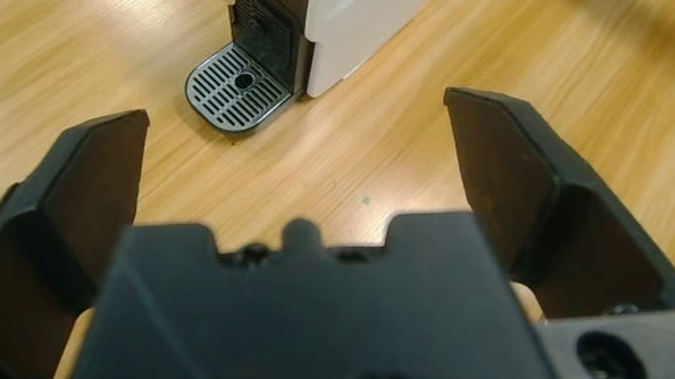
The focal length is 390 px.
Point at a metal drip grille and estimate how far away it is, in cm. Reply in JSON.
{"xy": [229, 88], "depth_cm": 36.8}
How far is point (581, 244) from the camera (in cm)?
7.6
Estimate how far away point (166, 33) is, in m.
0.42
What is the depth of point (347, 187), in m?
0.36
